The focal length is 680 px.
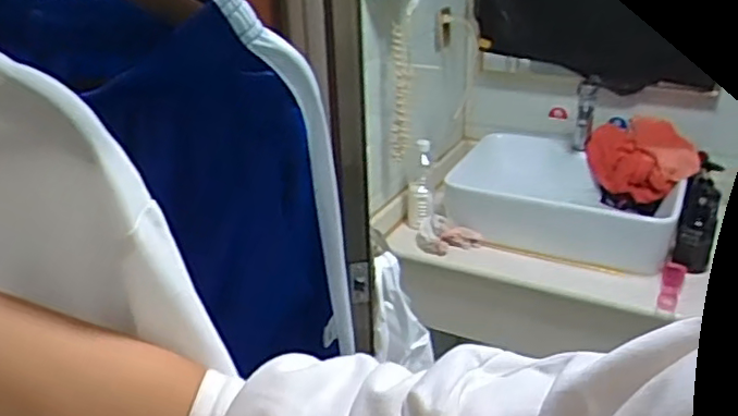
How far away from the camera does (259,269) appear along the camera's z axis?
0.49 meters

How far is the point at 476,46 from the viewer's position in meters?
2.06

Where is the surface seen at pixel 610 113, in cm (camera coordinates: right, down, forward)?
(67.4, -26.3, 188.9)

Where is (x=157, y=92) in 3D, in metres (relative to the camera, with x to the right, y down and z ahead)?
(-0.140, -0.077, 0.446)

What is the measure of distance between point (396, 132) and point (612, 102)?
2.295ft

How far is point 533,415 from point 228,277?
0.933 ft

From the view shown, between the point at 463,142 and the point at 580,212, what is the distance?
0.59 meters

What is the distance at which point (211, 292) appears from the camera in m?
0.48

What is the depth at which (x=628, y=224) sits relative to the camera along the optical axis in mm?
1439

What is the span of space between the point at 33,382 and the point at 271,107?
229mm

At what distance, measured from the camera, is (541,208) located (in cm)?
152.7

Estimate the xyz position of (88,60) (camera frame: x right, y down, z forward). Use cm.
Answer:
(-19.2, -10.1, 46.4)

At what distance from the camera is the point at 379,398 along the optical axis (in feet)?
0.86

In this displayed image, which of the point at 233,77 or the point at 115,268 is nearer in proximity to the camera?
the point at 115,268

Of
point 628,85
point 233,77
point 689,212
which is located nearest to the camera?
point 233,77

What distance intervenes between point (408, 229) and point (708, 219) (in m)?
0.65

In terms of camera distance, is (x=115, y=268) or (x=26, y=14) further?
(x=26, y=14)

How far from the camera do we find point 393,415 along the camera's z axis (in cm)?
25.6

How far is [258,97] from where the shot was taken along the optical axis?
43.2cm

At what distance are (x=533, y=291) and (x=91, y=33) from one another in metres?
1.19

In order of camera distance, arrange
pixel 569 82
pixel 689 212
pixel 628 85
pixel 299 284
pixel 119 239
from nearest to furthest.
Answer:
pixel 119 239, pixel 299 284, pixel 689 212, pixel 628 85, pixel 569 82

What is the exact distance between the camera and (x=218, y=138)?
1.464ft

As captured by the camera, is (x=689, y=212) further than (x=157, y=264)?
Yes
